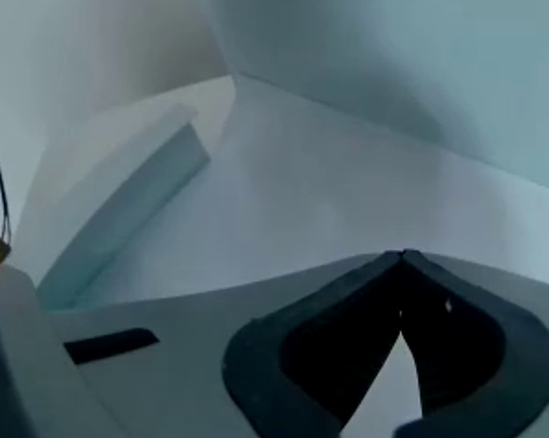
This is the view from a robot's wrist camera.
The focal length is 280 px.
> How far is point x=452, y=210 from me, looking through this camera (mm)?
141
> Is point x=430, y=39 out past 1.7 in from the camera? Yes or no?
yes
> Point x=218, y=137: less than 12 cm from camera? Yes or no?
no
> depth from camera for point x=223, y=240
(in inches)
7.6
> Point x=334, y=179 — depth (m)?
0.179
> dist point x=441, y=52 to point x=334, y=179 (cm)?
10.3
